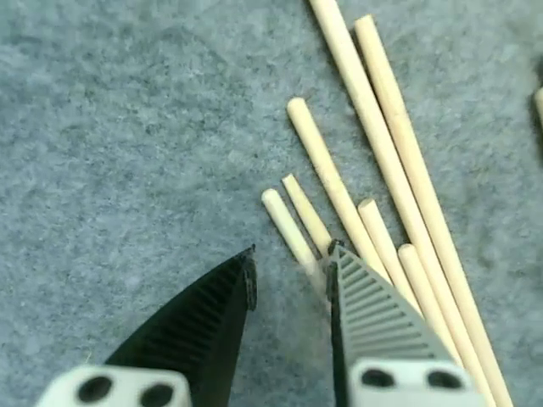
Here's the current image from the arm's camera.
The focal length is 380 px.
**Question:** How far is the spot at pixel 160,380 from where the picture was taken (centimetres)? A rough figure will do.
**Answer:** 8 cm.

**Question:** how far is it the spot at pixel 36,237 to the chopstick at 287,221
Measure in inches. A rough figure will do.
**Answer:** 3 in.

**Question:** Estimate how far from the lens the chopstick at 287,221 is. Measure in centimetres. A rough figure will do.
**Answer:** 12 cm.

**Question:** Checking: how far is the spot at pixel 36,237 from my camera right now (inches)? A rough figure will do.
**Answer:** 5 in.

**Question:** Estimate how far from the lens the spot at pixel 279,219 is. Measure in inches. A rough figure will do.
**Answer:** 5 in.

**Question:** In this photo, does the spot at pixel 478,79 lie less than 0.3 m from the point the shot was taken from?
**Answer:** Yes.

